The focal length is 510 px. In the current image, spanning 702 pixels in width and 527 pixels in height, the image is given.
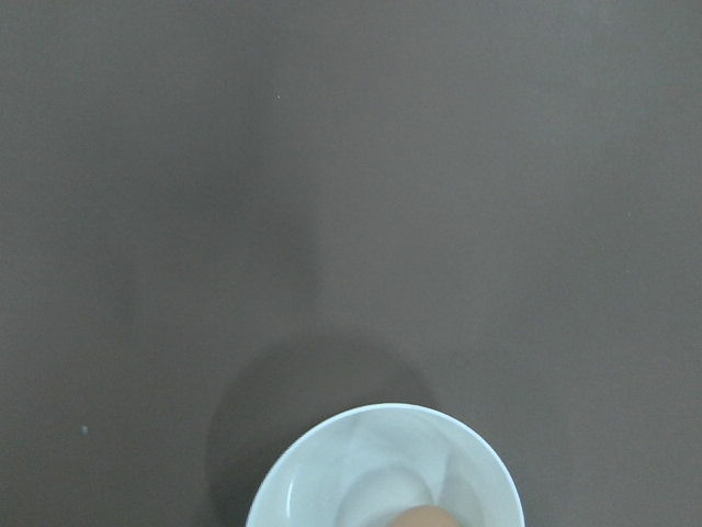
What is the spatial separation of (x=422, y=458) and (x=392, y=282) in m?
0.086

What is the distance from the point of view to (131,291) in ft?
0.783

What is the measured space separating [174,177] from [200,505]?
15.5 cm

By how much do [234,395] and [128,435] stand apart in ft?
0.166

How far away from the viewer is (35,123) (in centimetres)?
23.7

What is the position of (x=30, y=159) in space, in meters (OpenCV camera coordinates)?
(-0.149, -0.050, 0.236)

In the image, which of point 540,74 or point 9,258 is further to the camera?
point 540,74

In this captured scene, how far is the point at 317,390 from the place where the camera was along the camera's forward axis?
9.68 inches

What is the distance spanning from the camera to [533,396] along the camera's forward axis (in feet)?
0.844

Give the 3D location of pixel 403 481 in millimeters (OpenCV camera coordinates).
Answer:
(25, 103, 245)

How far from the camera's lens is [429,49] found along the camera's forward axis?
0.259 metres

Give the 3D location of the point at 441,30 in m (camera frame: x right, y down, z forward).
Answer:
(0.046, -0.121, 0.260)

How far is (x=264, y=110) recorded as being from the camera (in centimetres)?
24.9

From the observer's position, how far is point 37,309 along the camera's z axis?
0.768 feet

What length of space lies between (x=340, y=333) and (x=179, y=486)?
0.103 m

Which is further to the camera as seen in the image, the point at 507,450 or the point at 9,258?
the point at 507,450

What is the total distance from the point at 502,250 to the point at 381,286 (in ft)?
0.213

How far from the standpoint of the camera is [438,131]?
25.8 cm

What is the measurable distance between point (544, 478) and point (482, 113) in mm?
187

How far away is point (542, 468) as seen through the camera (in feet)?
0.840
